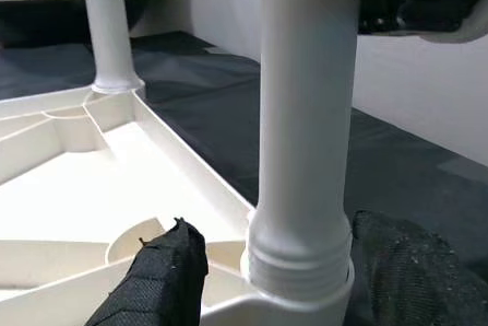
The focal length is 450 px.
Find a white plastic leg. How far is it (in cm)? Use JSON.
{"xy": [298, 248], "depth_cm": 18.5}
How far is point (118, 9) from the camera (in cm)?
47.6
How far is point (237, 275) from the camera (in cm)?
20.9
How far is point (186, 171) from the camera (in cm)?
34.7
